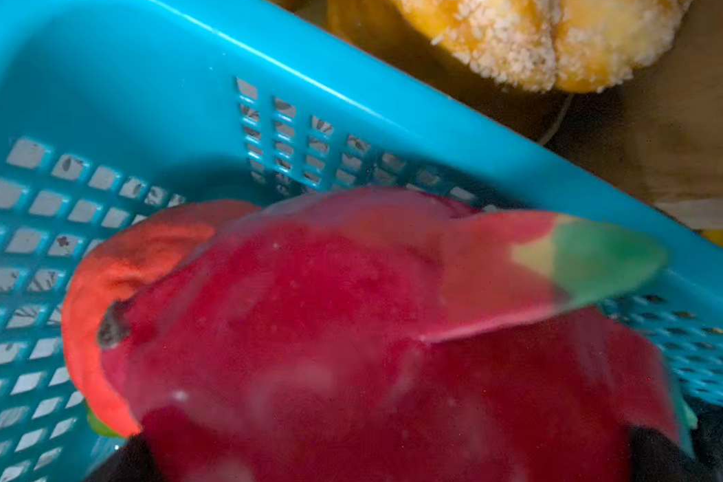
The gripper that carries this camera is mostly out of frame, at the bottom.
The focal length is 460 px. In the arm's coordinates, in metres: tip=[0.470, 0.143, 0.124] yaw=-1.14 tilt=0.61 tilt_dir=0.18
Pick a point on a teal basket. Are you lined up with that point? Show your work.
Teal basket: at (112, 88)
Going straight down, the gripper lands at: (397, 458)
Offset right in the image ≈ -0.070 m
Offset up in the image ≈ 0.078 m
Image right, in the arm's axes = (cos(yaw), sin(yaw)) = (cos(-1.14), sin(-1.14)) = (0.418, -0.909)
Image up, in the arm's axes = (-sin(yaw), cos(yaw)) = (0.909, 0.418)
Move = offset right × image right + offset up × image up = -0.070 × (0.418, -0.909) + 0.078 × (0.909, 0.418) = (0.042, 0.096) m
Target = tip + move = (0.470, 0.143) + (0.042, 0.096) = (0.512, 0.239) m
Distance to move = √(0.042² + 0.096²) = 0.105 m
Lined up (within 0.02 m)? 0.105 ≥ 0.02, so no
